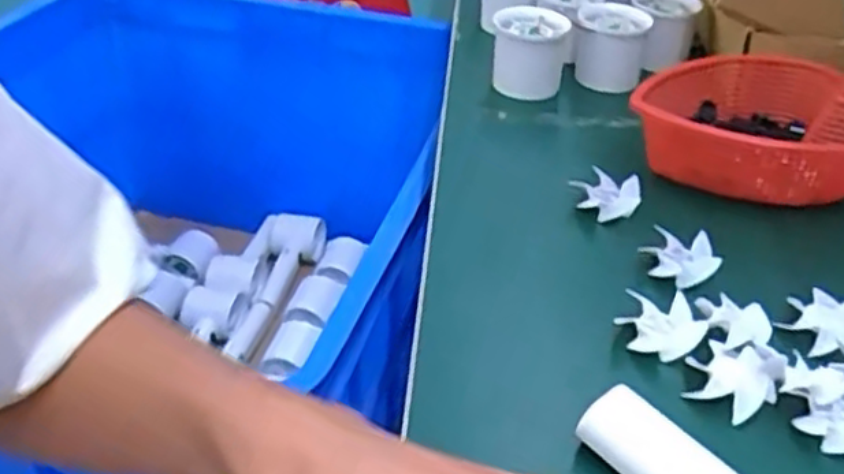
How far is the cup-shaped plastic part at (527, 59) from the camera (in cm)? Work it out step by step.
Edge pixels: (531, 6), (531, 101)
Actual size ≈ 7.2 cm
Size in pixels = 101 − 6 = 95 px
Focal length ≈ 890 px
Distance from the camera = focal length × actual size / size in pixels = 890 × 7.2 / 95 = 67.5 cm
